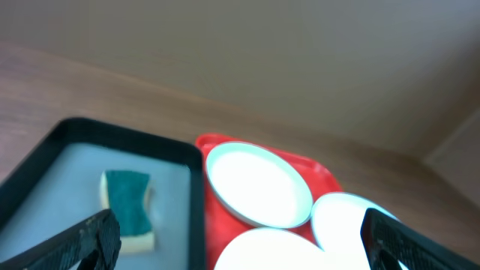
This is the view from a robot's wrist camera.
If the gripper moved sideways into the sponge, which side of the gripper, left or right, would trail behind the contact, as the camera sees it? right
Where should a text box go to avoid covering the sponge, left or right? right
